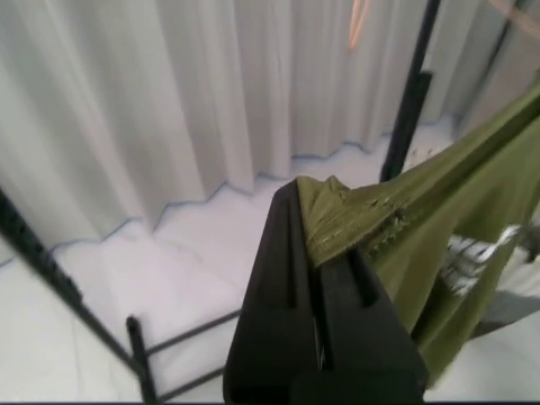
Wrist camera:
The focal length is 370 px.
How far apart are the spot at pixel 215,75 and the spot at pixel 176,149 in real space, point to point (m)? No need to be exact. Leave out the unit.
0.3
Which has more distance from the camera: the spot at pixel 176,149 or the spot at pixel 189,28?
spot at pixel 176,149
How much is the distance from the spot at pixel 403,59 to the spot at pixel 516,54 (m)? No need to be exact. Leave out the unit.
0.4
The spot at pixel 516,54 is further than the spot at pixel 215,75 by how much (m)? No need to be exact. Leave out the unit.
0.2
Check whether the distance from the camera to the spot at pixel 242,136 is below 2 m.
yes
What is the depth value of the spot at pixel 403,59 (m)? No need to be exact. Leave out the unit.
1.5
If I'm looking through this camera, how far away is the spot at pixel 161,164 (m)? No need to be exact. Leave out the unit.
1.3
